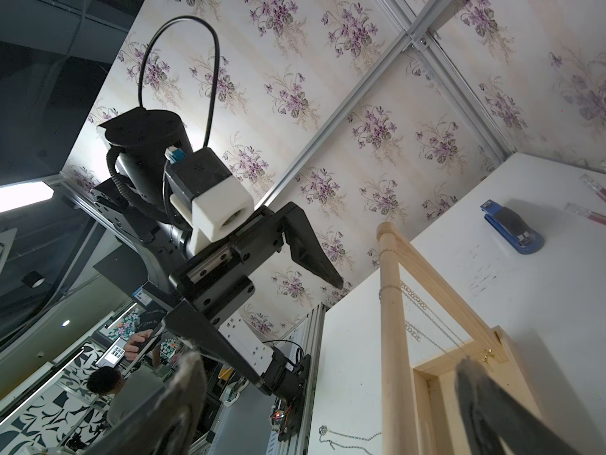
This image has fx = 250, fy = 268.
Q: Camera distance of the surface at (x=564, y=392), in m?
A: 0.256 meters
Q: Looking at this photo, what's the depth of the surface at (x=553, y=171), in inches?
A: 17.9 inches
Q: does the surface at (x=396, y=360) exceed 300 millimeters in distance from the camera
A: nope
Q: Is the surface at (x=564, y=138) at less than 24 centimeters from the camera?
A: nope
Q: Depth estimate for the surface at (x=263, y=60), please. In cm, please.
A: 70.3 centimeters
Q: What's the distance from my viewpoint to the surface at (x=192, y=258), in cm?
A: 22.7 centimeters
